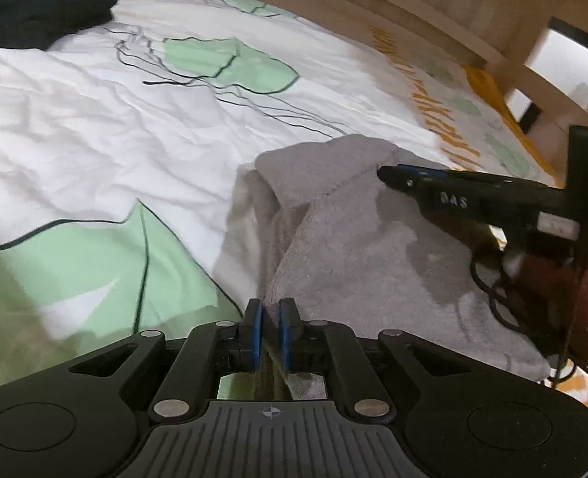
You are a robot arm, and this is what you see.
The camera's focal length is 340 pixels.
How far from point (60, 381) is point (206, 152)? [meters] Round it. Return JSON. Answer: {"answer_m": 0.25}
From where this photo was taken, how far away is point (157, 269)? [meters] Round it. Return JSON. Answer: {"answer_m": 0.18}
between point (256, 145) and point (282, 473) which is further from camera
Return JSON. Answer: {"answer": "point (256, 145)"}
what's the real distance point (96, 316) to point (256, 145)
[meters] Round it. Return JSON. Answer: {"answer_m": 0.22}
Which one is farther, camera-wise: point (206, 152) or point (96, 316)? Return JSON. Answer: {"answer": "point (206, 152)"}
